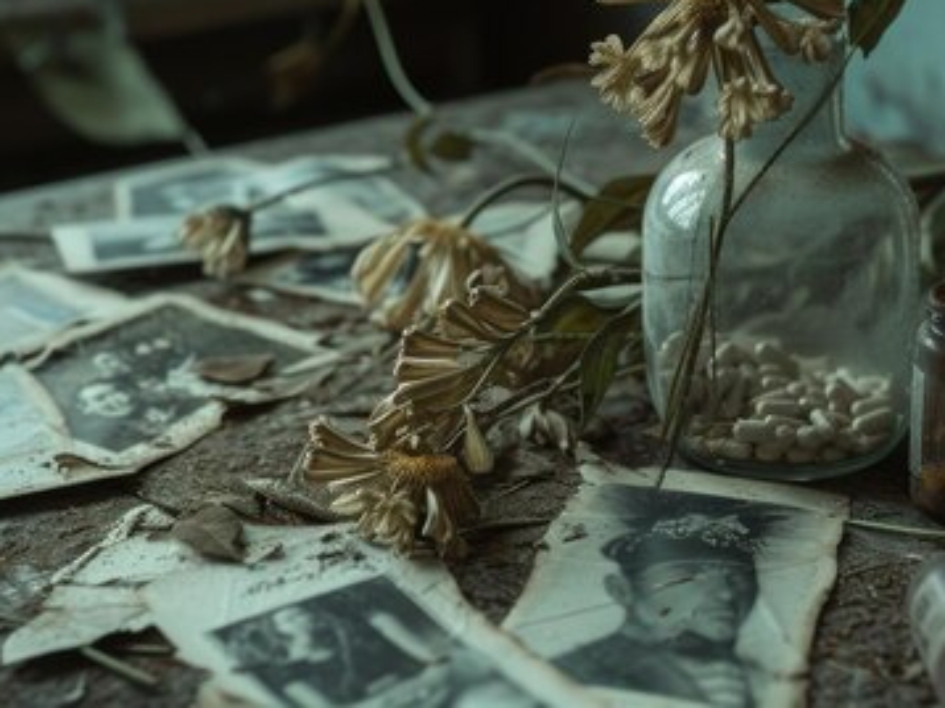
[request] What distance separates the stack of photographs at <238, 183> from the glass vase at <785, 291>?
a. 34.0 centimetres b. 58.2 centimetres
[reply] a. 34.0 centimetres
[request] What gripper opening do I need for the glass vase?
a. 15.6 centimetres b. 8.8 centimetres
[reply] b. 8.8 centimetres
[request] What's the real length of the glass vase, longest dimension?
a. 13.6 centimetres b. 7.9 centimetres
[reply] a. 13.6 centimetres
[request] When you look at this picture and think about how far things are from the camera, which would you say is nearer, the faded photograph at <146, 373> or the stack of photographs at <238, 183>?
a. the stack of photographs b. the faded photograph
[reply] b. the faded photograph
